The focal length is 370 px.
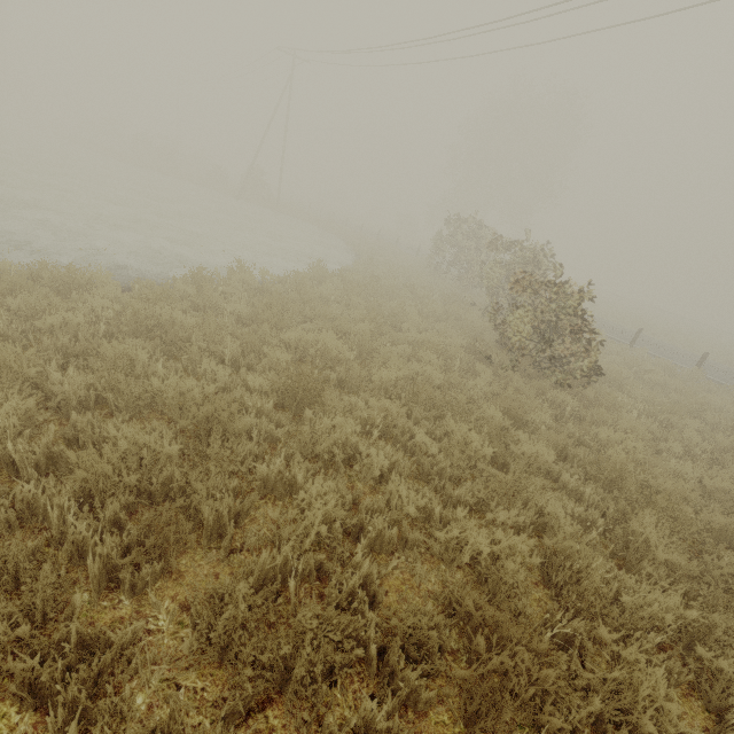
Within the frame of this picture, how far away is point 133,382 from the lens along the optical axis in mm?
4188

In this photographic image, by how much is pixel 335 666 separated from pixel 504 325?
783 centimetres

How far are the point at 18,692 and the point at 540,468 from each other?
17.8ft

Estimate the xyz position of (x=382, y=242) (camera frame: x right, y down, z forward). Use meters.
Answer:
(1.14, -9.12, 26.91)

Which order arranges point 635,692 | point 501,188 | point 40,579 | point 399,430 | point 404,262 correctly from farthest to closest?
point 501,188 → point 404,262 → point 399,430 → point 635,692 → point 40,579

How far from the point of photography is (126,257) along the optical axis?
387 inches

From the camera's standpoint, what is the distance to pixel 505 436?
5.44m

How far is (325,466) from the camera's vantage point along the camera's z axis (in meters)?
4.25

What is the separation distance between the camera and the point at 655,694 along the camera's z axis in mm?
2443

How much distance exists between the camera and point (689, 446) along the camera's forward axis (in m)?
7.43

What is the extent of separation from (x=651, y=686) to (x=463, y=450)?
2.64 meters

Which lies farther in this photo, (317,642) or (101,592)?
(101,592)

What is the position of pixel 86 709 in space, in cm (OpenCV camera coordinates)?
(-146, 178, 191)

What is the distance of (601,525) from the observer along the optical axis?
4457 millimetres

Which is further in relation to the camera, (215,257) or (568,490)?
(215,257)

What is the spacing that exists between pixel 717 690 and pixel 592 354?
621cm

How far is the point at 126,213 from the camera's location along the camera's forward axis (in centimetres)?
1541

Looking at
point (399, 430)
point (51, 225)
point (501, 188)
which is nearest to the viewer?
point (399, 430)

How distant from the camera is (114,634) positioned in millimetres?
2170

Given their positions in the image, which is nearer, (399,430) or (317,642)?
(317,642)

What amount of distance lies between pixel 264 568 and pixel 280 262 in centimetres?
1359
